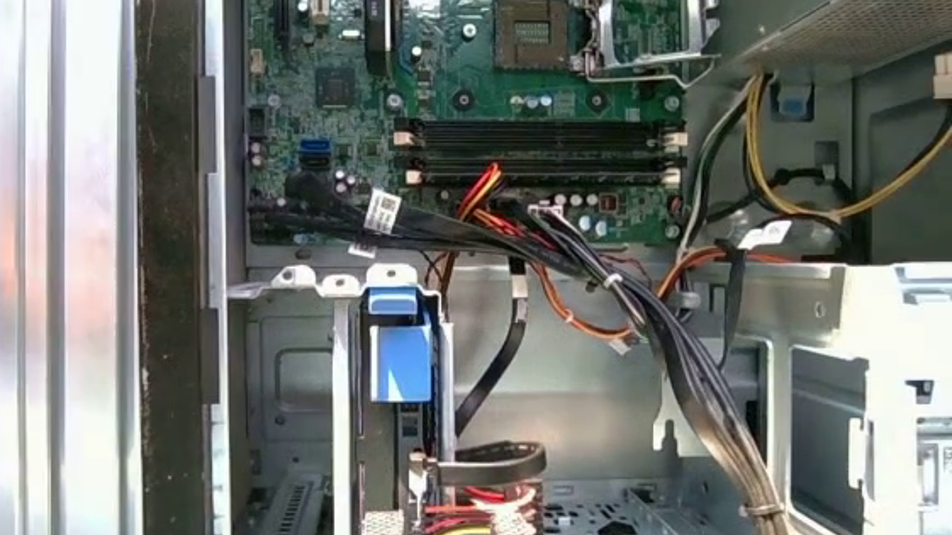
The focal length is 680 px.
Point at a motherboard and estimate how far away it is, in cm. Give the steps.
Pixel: (455, 17)
Edge pixels: (246, 52), (698, 52)
Apparent size = 698 - 246 = 452 px
Real size ~ 24.2 cm
Depth = focal length * real size / apparent size = 680 * 24.2 / 452 = 36.4 cm
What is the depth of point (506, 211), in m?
0.345
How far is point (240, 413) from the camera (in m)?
0.358
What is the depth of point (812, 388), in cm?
27.2
